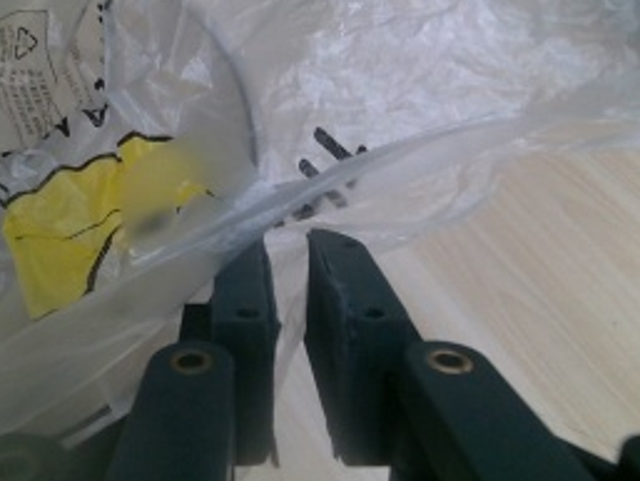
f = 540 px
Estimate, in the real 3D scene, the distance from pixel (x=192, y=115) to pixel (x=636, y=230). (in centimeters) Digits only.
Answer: 28.5
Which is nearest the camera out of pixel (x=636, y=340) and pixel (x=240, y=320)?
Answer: pixel (x=240, y=320)
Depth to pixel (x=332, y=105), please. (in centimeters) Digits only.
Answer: 13.7
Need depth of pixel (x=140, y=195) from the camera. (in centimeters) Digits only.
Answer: 13.5
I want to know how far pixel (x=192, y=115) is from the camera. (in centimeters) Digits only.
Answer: 13.8
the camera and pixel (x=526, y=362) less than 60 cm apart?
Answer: yep
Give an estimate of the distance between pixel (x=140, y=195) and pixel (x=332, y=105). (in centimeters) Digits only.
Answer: 5.4
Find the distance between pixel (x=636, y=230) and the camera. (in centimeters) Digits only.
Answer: 33.2
